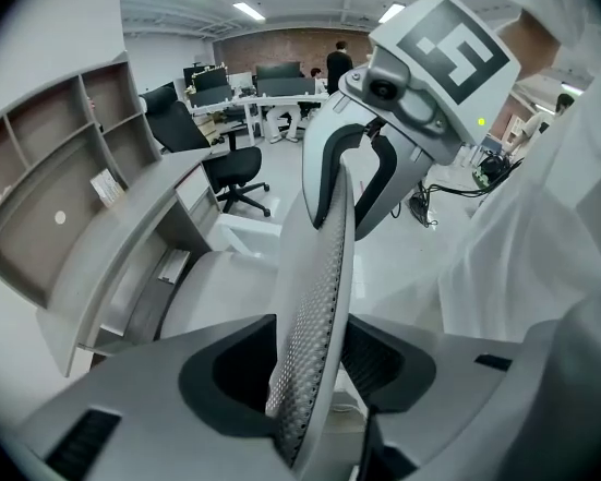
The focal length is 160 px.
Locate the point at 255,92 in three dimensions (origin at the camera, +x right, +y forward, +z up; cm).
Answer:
(-74.5, 200.7, 233.3)

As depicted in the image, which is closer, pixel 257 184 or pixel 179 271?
pixel 179 271

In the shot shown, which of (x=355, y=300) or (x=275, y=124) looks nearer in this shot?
(x=355, y=300)

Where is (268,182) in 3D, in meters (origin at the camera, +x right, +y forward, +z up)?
(-0.358, 1.757, 0.644)

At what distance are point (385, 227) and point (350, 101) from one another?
135.7cm

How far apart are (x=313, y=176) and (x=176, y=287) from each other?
0.961m

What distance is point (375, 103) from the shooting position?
8.3cm

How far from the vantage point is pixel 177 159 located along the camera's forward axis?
0.665 meters

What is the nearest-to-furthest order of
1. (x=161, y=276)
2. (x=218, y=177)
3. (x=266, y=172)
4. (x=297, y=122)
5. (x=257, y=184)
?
(x=161, y=276)
(x=218, y=177)
(x=257, y=184)
(x=266, y=172)
(x=297, y=122)

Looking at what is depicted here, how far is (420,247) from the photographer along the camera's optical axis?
1.131m

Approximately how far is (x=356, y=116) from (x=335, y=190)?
0.059 meters

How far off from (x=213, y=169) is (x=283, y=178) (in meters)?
0.949

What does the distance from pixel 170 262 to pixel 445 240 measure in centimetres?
205.5

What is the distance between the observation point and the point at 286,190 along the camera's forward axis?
5.425 feet

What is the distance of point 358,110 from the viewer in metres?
0.093

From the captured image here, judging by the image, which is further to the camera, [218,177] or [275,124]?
[275,124]

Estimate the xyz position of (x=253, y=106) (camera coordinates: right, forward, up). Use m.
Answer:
(-0.877, 2.389, 2.394)

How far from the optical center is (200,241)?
2.635 ft

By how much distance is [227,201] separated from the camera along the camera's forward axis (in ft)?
4.429

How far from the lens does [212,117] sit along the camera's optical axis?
252.9 cm

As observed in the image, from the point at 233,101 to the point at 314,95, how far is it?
3.962 feet

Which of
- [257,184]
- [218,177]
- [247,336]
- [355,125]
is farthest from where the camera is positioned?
[257,184]

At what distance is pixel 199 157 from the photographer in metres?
0.651
